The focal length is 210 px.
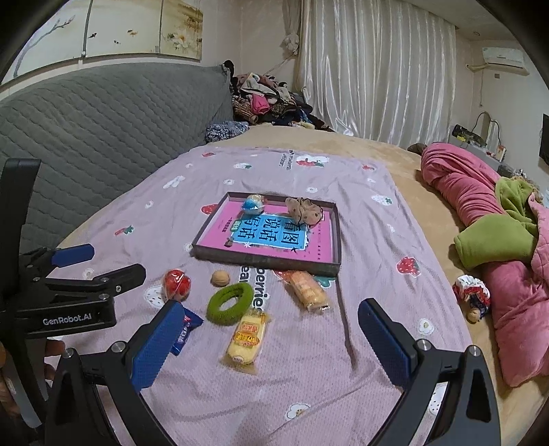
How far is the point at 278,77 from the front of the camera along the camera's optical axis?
6.792ft

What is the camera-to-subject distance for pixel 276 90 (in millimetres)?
1728

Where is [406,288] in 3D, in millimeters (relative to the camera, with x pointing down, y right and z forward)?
(96, 266, 351)

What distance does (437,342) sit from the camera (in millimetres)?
243

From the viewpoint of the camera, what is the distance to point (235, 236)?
0.483 m

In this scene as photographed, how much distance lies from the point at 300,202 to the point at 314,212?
42 millimetres

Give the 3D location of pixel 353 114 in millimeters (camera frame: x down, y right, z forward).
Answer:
(-1516, 981, 2089)

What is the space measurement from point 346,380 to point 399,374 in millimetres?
227

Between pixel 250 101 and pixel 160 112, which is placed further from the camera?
pixel 250 101

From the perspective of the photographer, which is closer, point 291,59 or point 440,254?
point 440,254

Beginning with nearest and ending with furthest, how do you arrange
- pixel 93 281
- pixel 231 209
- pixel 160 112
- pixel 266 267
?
pixel 93 281
pixel 266 267
pixel 231 209
pixel 160 112

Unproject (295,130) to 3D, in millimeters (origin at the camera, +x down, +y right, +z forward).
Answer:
(-823, 171, 1434)

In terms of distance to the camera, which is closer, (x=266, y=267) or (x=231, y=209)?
(x=266, y=267)

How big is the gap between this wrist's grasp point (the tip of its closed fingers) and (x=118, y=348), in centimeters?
9.4

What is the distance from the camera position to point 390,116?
6.646ft

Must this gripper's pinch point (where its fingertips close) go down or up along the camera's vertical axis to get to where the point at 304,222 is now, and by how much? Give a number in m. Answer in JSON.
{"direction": "up", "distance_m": 0.079}

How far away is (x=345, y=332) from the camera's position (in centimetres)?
29.0

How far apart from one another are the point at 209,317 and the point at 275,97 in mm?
2024

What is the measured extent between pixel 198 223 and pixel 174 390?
0.399m

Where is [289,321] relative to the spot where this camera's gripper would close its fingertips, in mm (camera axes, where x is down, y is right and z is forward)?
(89, 25, 179)

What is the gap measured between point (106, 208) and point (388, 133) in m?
2.933

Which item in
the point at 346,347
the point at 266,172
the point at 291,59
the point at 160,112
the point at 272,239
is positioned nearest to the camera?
the point at 346,347

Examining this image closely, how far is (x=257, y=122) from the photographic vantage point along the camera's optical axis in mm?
1688

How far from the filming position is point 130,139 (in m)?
0.675

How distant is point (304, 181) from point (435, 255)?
1.560ft

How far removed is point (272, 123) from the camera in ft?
5.583

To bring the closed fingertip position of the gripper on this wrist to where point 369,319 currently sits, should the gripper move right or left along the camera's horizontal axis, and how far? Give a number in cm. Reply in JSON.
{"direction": "right", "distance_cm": 5.1}
